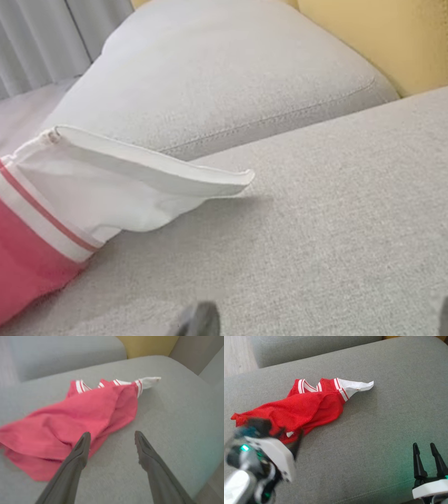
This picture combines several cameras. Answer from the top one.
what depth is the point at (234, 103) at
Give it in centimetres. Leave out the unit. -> 74.3
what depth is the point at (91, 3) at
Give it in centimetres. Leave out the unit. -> 388.5
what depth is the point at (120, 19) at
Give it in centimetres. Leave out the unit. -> 391.4
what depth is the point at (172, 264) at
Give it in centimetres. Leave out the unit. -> 32.1
